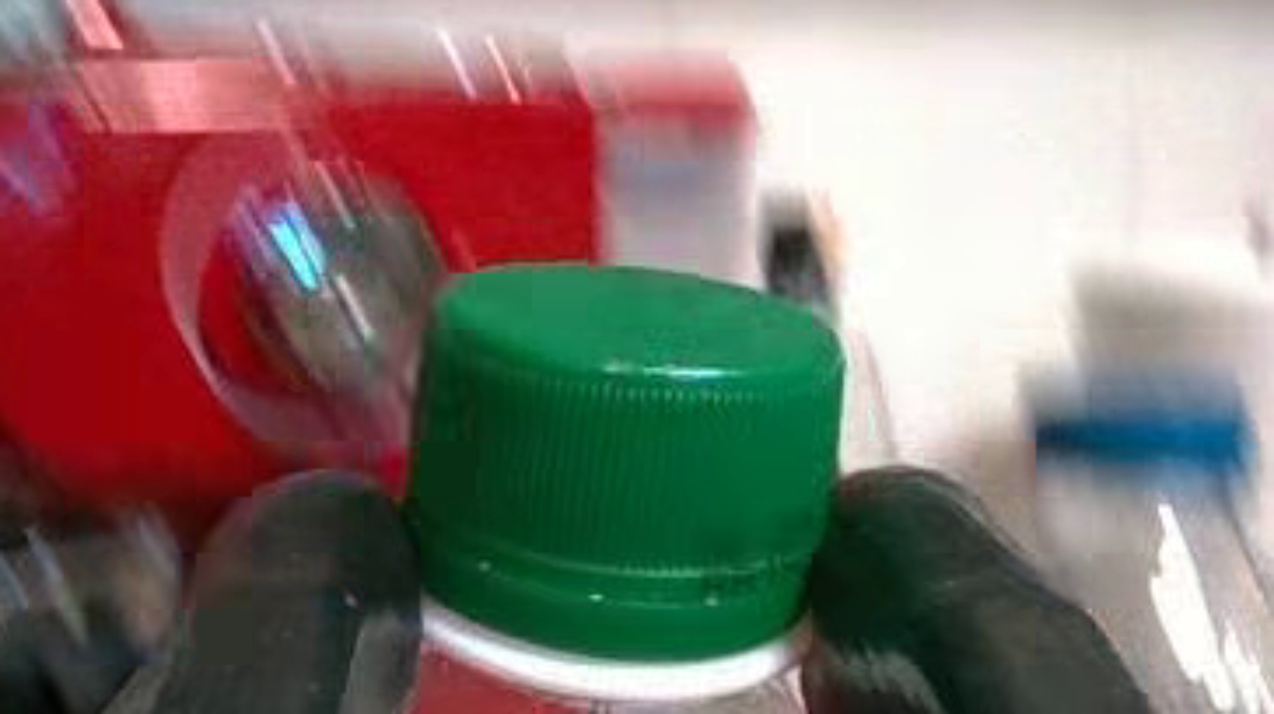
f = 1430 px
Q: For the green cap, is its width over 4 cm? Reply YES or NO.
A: NO
